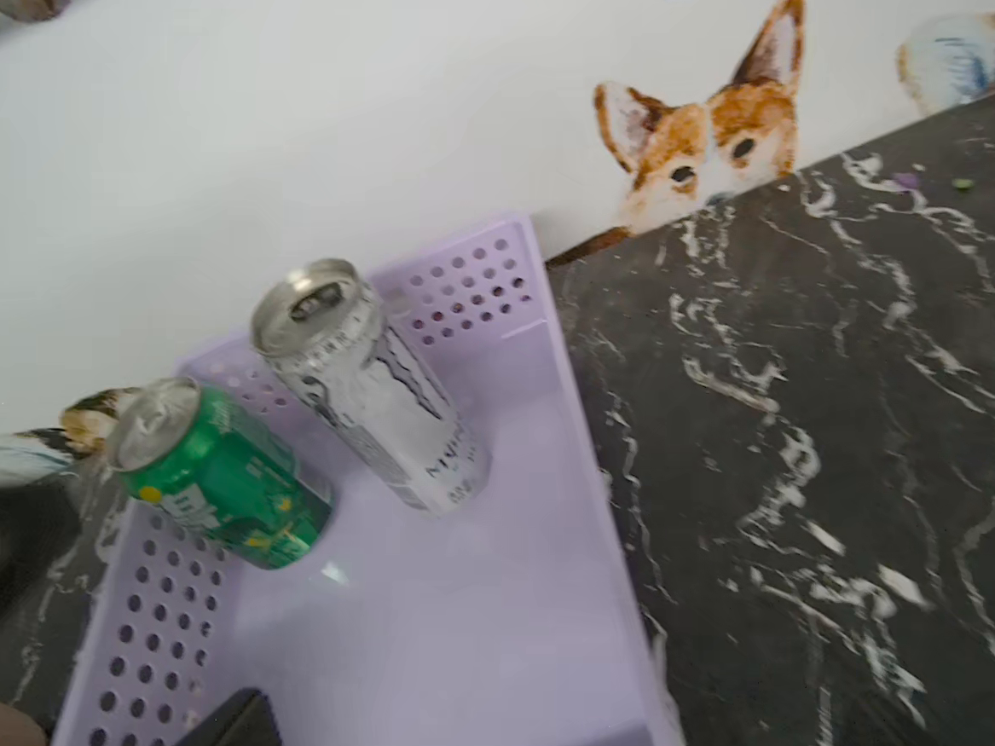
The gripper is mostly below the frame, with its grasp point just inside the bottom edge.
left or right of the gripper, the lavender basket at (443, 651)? The side of the gripper that the lavender basket is on is the left.
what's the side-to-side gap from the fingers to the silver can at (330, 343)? Compared with the fingertips, the silver can sits off to the side by 9.8cm left.
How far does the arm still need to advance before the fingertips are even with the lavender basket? The remaining forward travel before the fingers are even with the lavender basket is 14.8cm.
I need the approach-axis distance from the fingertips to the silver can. The approach depth from the fingertips to the silver can is about 16.0cm.
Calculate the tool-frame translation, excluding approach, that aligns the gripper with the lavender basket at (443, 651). The in-plane displacement from the gripper axis to the lavender basket at (443, 651) amounts to 6.2cm left and 16.0cm down.
